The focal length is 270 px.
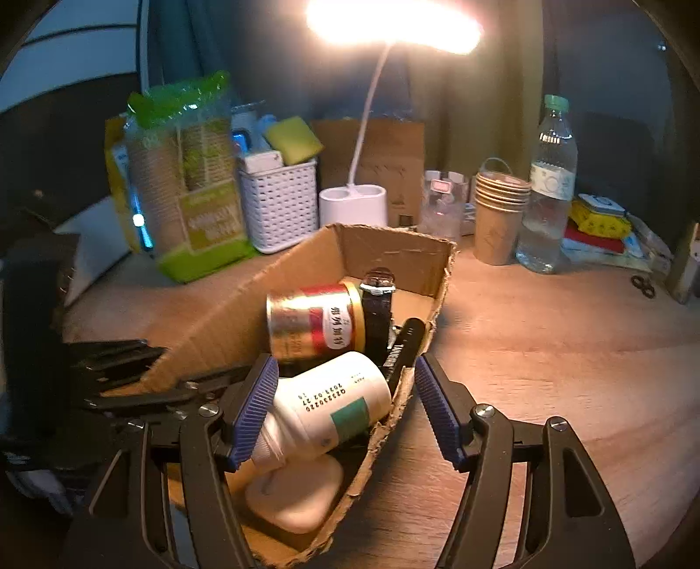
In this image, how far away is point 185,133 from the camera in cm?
23.0

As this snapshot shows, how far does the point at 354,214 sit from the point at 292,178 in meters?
0.09

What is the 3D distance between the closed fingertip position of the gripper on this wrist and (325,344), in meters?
0.04

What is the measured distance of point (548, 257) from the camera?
282 mm

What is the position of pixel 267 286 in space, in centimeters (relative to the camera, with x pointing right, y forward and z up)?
(-6.2, 20.5, 0.0)

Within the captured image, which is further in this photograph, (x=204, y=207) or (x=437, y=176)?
(x=437, y=176)

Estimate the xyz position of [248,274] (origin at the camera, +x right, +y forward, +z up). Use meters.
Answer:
(-0.123, 0.326, 0.014)

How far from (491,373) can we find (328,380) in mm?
147

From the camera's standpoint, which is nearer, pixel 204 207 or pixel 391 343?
pixel 391 343

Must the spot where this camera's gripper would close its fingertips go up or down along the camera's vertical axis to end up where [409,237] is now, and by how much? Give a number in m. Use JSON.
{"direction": "up", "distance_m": 0.082}

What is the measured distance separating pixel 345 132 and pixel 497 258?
10.43 inches

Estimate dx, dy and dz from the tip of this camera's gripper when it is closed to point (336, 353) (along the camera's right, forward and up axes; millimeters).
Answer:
(-7, 43, -8)

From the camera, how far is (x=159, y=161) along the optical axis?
22.8cm

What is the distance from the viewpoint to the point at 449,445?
0.232ft

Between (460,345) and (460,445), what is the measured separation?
0.548ft

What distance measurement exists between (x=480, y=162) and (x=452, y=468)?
45.9 cm

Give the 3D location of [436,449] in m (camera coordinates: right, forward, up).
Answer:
(0.060, 0.147, -0.108)

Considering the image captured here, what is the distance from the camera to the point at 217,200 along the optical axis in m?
0.29

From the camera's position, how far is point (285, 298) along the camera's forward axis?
17.3 cm

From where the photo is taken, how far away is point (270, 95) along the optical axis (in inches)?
16.36

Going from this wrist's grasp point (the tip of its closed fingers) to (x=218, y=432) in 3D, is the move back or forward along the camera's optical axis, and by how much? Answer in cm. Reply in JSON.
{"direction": "back", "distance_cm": 5.9}

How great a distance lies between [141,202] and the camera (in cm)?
24.8

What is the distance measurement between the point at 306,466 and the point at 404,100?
0.49 m

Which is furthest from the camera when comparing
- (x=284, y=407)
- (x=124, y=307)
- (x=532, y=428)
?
(x=124, y=307)

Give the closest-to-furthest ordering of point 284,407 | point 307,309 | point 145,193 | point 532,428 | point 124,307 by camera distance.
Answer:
point 532,428, point 284,407, point 307,309, point 145,193, point 124,307

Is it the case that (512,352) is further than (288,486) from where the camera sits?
Yes

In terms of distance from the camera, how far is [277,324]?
0.531 feet
